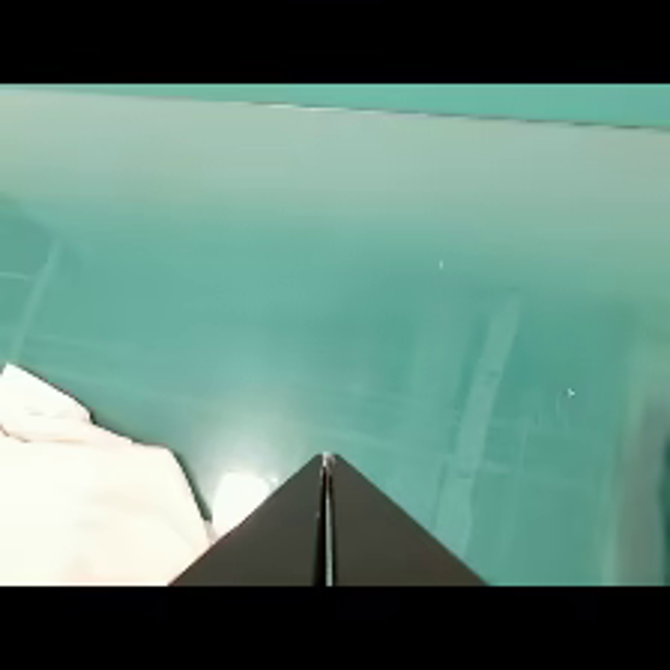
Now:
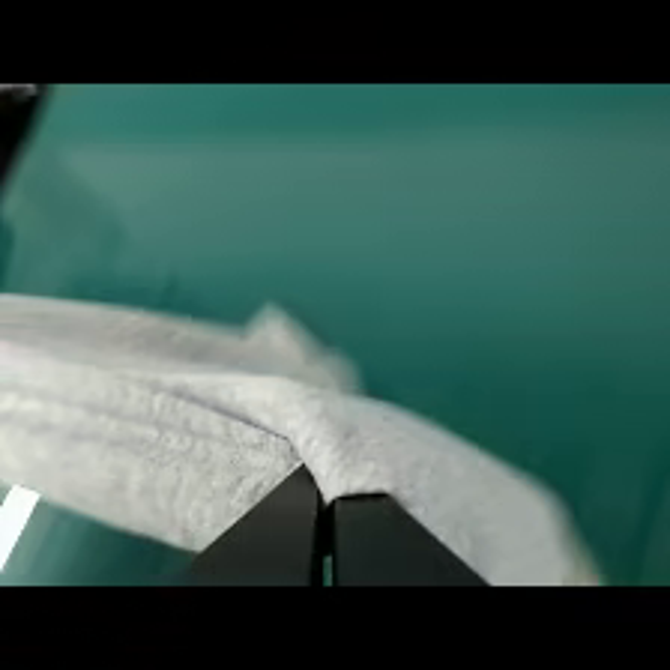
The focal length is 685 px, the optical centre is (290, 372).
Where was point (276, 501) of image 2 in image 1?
on the gripper
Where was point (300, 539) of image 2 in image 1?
on the gripper
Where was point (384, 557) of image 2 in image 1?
on the gripper
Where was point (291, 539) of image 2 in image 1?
on the gripper
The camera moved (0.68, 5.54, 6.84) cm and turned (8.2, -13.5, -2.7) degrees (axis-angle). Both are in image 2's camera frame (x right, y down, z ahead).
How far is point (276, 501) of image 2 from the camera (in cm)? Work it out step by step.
Match in image 1: it moves with the camera, so can't triangulate
Depth ≈ 13.6 cm
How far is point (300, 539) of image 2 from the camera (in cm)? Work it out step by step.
Match in image 1: it moves with the camera, so can't triangulate
Depth ≈ 12.2 cm
